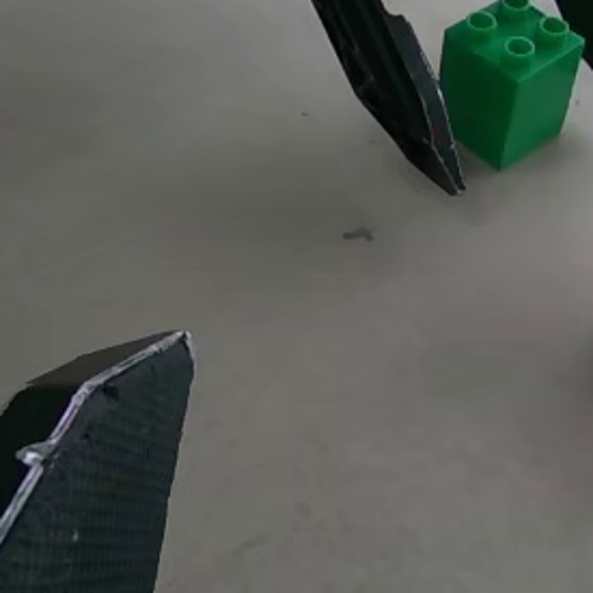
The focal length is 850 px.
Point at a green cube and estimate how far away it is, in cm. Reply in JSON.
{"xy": [512, 76], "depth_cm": 23.8}
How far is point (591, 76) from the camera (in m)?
0.291
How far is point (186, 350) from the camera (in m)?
0.099
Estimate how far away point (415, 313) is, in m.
0.219
